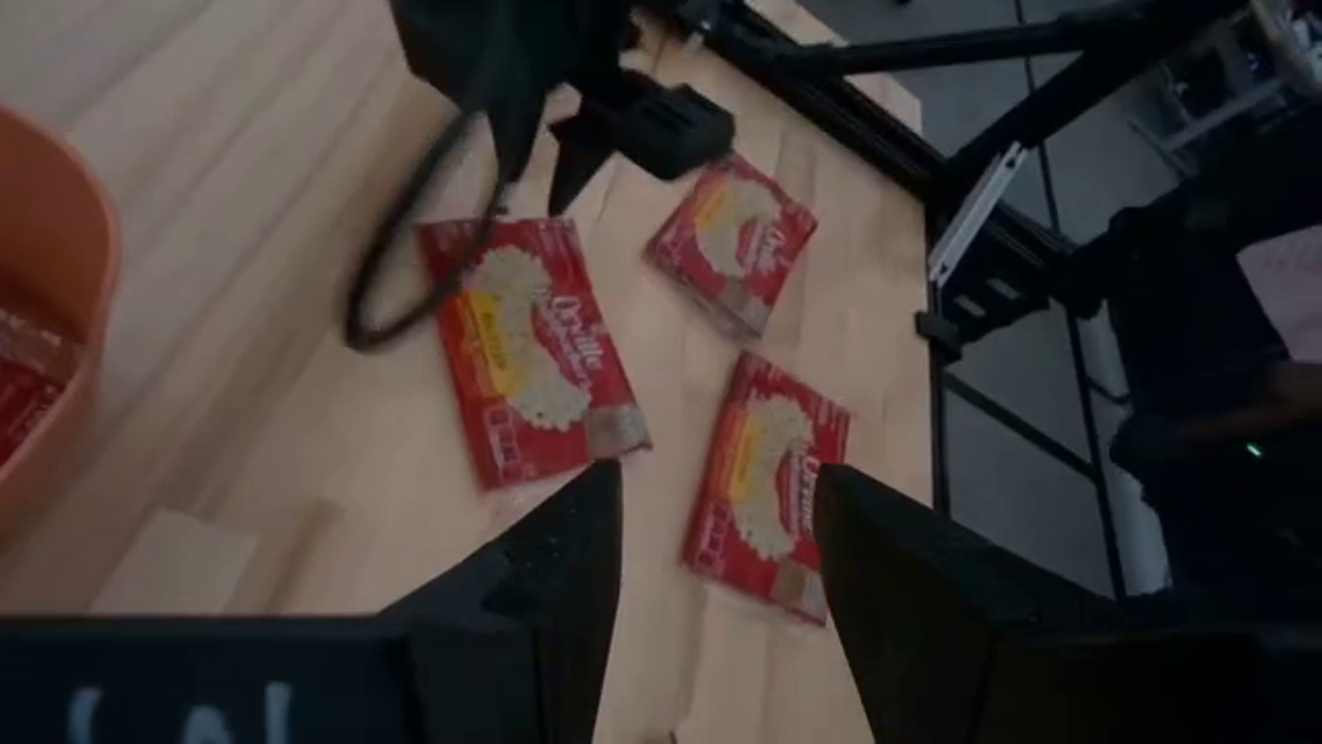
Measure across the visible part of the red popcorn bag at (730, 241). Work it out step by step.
Physical size ≈ 9.8 cm
Edge pixels: (682, 204), (783, 282)
Size in the image = √((783 − 682)² + (282 − 204)²) = 128 px
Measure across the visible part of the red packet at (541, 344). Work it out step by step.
Physical size ≈ 9.8 cm
Edge pixels: (451, 371), (604, 326)
Size in the image = √((604 − 451)² + (371 − 326)²) = 159 px
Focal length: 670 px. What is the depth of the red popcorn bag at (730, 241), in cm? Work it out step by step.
Depth = focal length × physical size ÷ size in the image = 670 × 9.8 ÷ 128 = 51.3 cm
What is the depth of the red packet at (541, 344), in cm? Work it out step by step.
Depth = focal length × physical size ÷ size in the image = 670 × 9.8 ÷ 159 = 41.3 cm
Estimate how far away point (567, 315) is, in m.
0.41
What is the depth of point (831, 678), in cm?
41.8
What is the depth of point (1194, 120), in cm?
438.0
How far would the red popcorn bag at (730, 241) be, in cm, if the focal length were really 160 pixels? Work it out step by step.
Depth = focal length × physical size ÷ size in the image = 160 × 9.8 ÷ 128 = 12.2 cm
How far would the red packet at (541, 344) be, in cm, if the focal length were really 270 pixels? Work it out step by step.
Depth = focal length × physical size ÷ size in the image = 270 × 9.8 ÷ 159 = 16.6 cm
